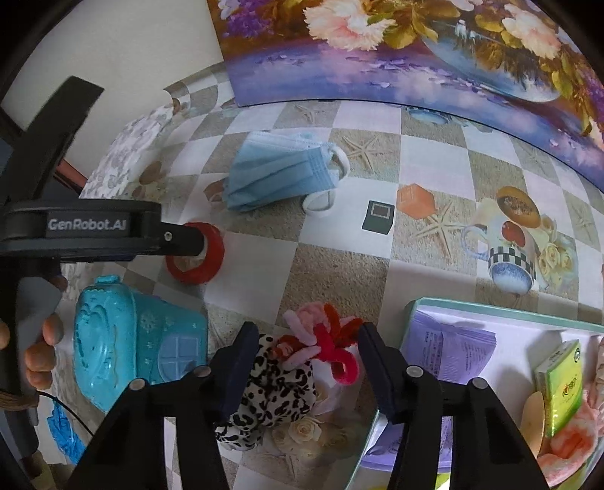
Quick sanity check: the spot at pixel [243, 78] more than 50 cm out from the camera?

No

Check: the spot at pixel [282, 71] nearer than 32 cm to camera?

Yes

Using depth, how far is the spot at pixel [313, 203] from the spot at pixel [282, 71] in centimeters? Just the number.

17.7

i need the depth for the spot at pixel [404, 416]
In centimeters, please. Just the number.

5.5

I need to know: is the spot at pixel [313, 203] over 40 cm from the camera?

No

Which is nearest the camera out of the spot at pixel [350, 210] and the spot at pixel [376, 426]?

spot at pixel [376, 426]

